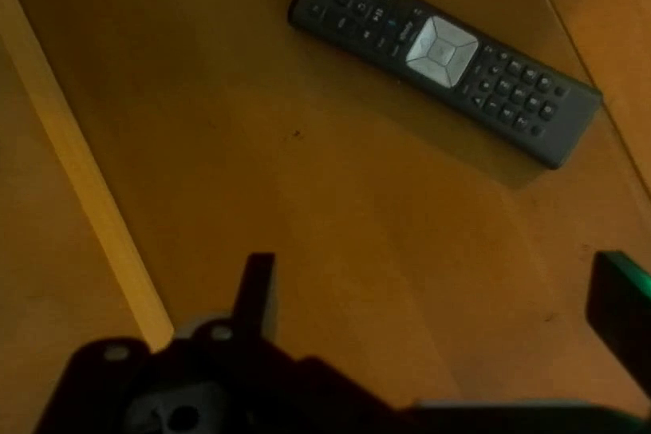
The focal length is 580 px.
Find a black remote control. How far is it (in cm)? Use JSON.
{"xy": [534, 104], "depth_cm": 34.7}
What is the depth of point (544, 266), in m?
0.36
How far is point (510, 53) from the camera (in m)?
0.35
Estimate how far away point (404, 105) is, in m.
0.37
